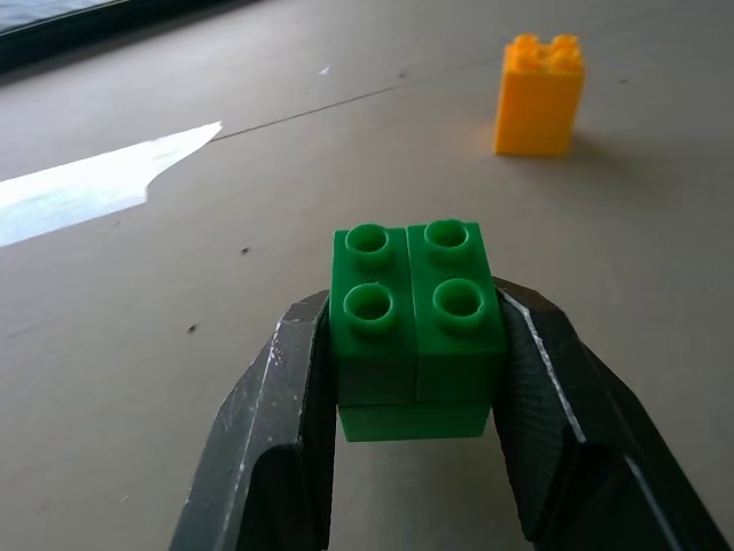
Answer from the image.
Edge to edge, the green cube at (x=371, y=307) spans 1.6 centimetres.
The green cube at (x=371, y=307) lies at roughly 8.4 centimetres from the camera.
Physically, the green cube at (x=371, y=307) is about 3.6 centimetres in length.
